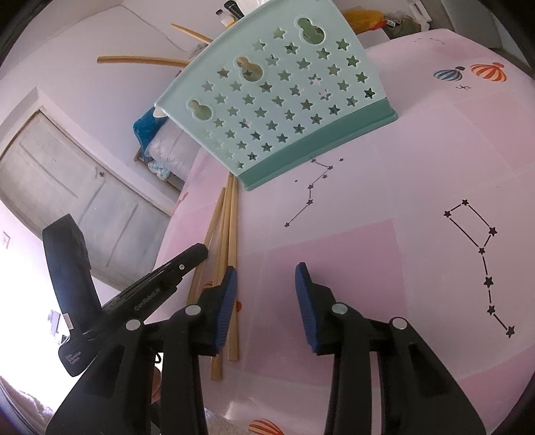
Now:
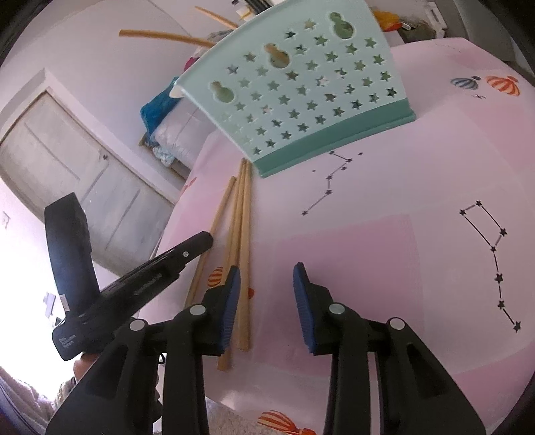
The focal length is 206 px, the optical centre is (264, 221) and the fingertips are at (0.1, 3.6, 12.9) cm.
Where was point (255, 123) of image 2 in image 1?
[236, 138]
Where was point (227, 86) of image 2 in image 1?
[204, 104]
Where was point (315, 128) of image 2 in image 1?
[295, 137]
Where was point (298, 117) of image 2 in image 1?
[276, 129]
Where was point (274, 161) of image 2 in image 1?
[258, 173]
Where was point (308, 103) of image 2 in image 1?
[285, 114]
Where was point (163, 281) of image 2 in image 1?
[162, 295]
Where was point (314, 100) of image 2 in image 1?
[291, 109]
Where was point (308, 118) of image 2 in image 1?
[287, 129]
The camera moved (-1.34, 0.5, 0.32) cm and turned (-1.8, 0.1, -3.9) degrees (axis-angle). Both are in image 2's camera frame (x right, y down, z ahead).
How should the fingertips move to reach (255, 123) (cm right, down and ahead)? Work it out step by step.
Match in image 1: (236, 138)
Lens distortion: too large to triangulate
Depth ≈ 17.7 cm
Right of the camera ≈ -0.8 cm
Down from the camera ≈ -9.1 cm
Offset = (right, down, depth) − fingertips = (-0.8, -9.1, 17.7) − (0.1, 3.6, 12.9) = (-0.9, -12.7, 4.8) cm
Is that point where the fingertips would close? no
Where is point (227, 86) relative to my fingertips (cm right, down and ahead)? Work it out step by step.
Match in image 1: (204, 104)
Lens distortion: too large to triangulate
Depth ≈ 14.7 cm
Right of the camera ≈ -3.2 cm
Down from the camera ≈ -11.5 cm
Offset = (right, down, depth) − fingertips = (-3.2, -11.5, 14.7) − (0.1, 3.6, 12.9) = (-3.3, -15.1, 1.8) cm
Is that point where the fingertips would close? no
